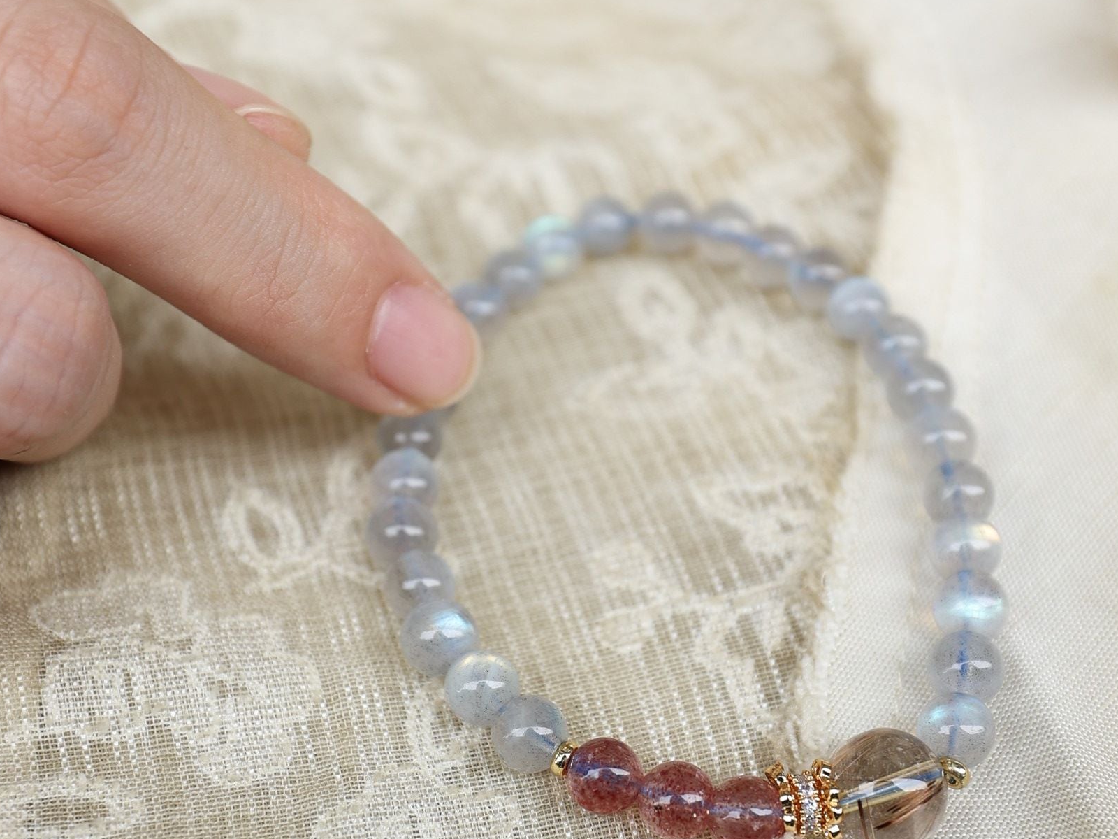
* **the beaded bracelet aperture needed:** 6.6cm
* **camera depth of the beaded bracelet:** 17.7cm
